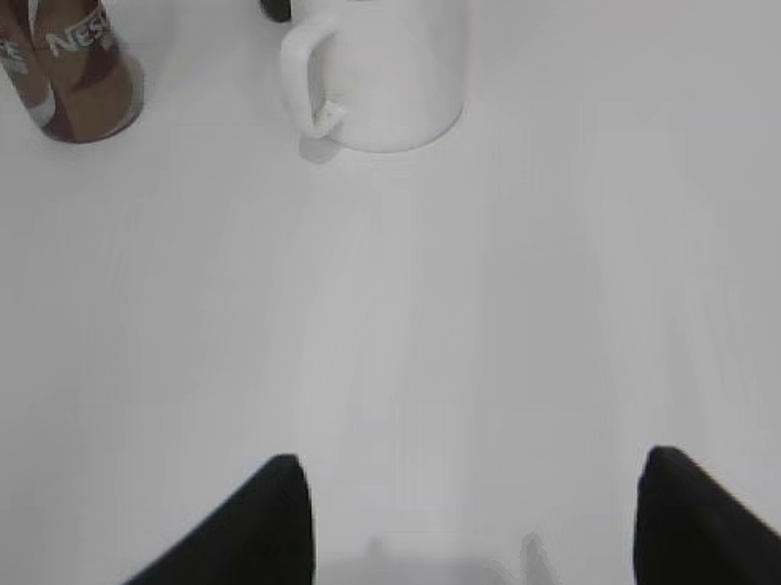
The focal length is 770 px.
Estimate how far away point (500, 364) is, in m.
0.326
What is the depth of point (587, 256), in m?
0.362
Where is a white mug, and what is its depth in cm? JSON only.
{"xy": [381, 71], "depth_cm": 36.2}
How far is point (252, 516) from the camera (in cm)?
9.7
